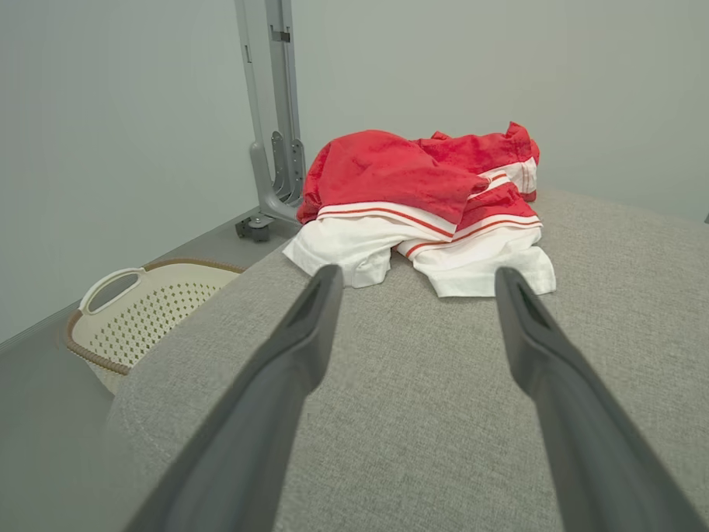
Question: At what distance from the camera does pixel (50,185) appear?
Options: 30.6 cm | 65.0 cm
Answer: 65.0 cm

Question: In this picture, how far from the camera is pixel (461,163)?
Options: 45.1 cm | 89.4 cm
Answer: 45.1 cm

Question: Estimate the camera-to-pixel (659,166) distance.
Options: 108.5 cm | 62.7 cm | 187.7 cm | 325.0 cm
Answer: 62.7 cm

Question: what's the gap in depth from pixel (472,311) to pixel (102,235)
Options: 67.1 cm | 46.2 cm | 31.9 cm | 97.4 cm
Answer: 46.2 cm

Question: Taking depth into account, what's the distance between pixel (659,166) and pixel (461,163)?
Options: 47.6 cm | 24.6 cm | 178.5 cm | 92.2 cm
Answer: 47.6 cm

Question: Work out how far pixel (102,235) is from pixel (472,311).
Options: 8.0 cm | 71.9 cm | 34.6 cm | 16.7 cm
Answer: 71.9 cm

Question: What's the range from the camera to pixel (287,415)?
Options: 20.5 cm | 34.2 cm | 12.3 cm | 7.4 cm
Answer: 7.4 cm

